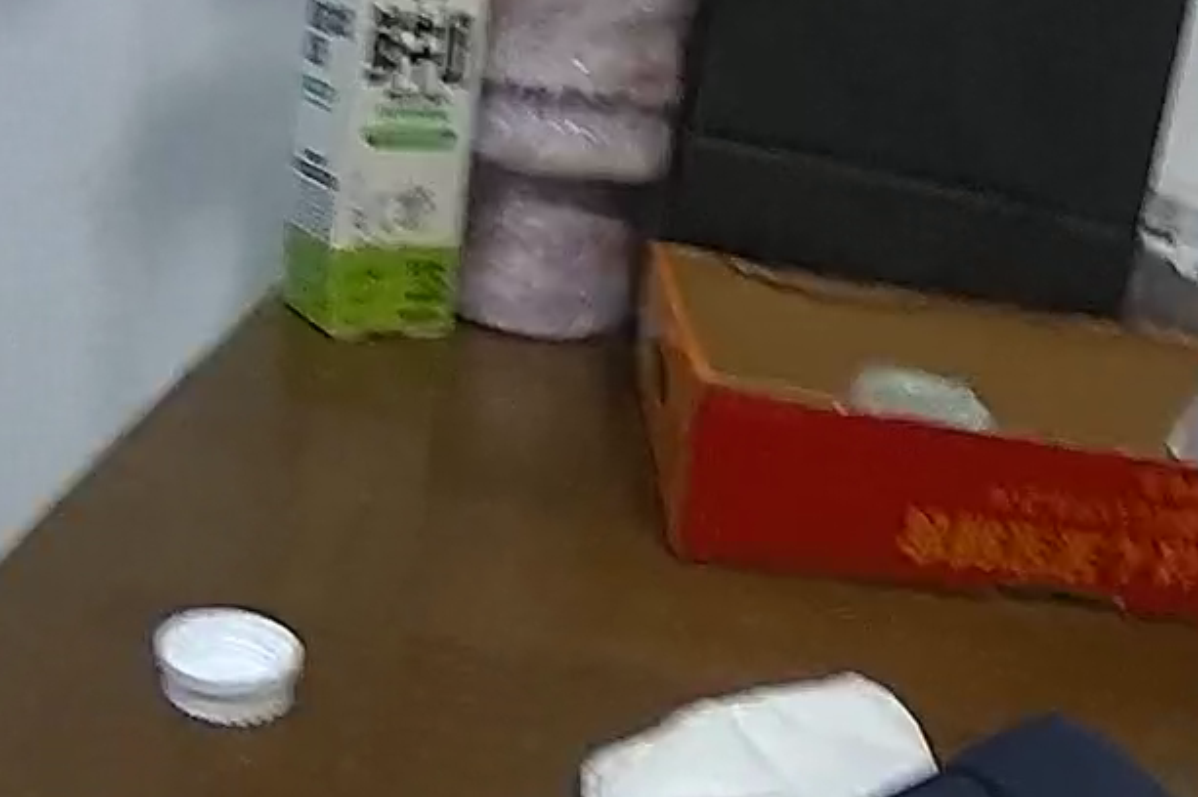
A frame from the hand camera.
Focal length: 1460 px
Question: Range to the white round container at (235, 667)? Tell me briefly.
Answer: Approximately 0.411m.

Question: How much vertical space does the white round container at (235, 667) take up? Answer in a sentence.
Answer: It stands 0.018m high.

